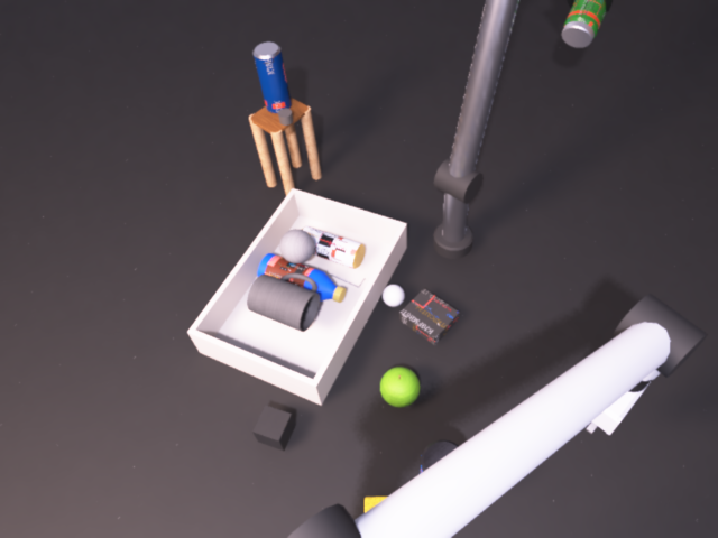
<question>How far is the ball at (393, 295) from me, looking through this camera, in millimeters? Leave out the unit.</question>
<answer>1097</answer>
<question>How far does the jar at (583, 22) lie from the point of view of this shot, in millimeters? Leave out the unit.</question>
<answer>1087</answer>
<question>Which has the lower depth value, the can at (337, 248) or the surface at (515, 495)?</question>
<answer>surface at (515, 495)</answer>
